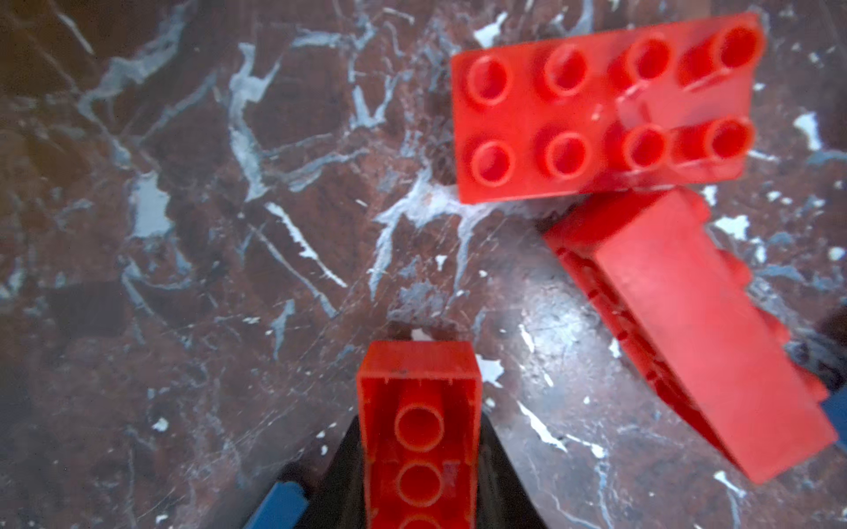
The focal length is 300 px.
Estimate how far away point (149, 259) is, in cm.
10.3
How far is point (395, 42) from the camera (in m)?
0.085
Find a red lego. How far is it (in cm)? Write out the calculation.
Pixel: (616, 111)
Edges: (453, 122), (750, 95)
Size in pixels = √((750 − 453)² + (122 − 95)²) = 298 px
Physical size ≈ 6.5 cm
Depth = focal length × physical size / size in pixels = 300 × 6.5 / 298 = 6.5 cm
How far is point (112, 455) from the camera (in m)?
0.120
